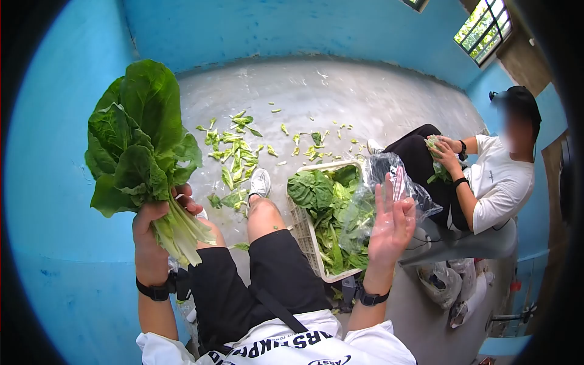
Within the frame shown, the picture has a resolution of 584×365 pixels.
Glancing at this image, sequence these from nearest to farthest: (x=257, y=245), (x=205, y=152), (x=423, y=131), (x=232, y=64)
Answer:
(x=257, y=245) → (x=423, y=131) → (x=205, y=152) → (x=232, y=64)

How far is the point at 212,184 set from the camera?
3.360 feet

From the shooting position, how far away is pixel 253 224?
1.621 ft

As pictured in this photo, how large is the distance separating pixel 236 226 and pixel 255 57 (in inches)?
57.54

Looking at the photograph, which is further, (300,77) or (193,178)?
(300,77)

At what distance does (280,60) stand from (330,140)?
94.1 cm

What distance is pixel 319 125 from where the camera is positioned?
130.8 cm

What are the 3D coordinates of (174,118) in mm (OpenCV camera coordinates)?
(-124, -70, 165)

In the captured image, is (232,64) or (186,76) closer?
(186,76)

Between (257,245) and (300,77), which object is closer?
(257,245)

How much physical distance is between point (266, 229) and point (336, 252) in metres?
0.421

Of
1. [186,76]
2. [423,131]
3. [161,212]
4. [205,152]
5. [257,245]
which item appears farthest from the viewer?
[186,76]

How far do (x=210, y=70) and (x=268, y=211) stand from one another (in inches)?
57.56

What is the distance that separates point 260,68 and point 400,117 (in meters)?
1.408

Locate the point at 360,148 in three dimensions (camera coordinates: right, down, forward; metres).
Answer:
(0.520, -0.260, 1.298)

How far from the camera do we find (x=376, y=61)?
184.0 cm

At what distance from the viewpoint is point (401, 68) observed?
6.536 feet

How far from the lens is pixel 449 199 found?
0.635 metres

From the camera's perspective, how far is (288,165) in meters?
1.161

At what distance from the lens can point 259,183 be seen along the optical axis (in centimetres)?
99.4

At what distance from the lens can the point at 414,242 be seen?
3.217 ft

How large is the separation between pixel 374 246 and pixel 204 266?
0.404 meters

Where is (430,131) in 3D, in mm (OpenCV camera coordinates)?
(820, -306, 835)
